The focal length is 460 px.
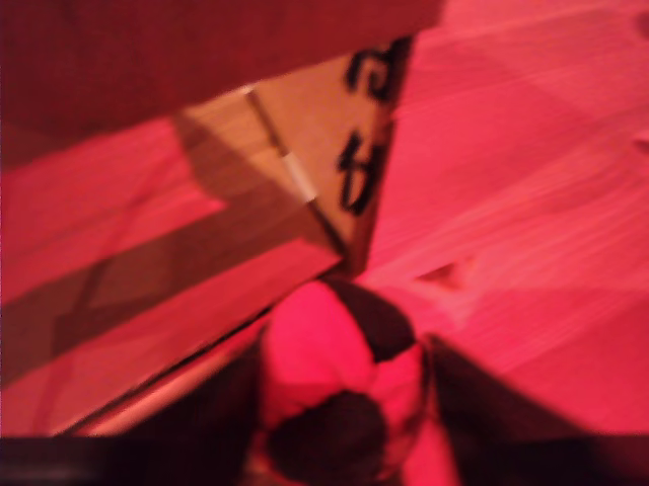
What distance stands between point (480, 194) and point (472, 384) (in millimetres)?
136

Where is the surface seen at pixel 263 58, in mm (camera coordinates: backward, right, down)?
(-79, -11, -33)

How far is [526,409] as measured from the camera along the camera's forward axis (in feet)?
0.277

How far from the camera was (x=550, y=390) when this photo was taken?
6.36 inches

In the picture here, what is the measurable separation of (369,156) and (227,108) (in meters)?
0.066

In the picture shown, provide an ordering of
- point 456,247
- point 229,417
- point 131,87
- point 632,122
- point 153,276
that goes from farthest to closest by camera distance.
point 632,122, point 456,247, point 153,276, point 229,417, point 131,87

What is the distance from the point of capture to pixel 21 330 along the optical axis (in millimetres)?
140

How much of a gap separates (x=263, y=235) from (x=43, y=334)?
7.5 centimetres

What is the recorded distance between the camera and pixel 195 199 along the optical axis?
16.2 cm

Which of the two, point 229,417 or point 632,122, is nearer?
point 229,417

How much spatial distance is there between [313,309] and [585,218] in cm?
15.2

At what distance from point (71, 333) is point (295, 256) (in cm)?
7.6

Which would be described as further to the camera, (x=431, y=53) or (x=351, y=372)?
(x=431, y=53)

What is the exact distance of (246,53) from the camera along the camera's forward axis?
0.077 m

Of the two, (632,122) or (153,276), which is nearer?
(153,276)

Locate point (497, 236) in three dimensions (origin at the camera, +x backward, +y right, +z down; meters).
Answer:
(-0.200, 0.074, -0.005)

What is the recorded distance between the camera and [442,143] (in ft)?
0.765

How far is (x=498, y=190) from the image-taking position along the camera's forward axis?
8.50 inches

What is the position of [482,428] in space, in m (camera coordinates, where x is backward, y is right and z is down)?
(-0.090, 0.030, 0.036)

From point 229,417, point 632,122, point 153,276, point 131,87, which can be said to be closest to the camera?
point 131,87

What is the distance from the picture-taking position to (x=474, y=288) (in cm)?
18.4

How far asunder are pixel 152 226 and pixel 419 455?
116 millimetres

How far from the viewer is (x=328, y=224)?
173 mm
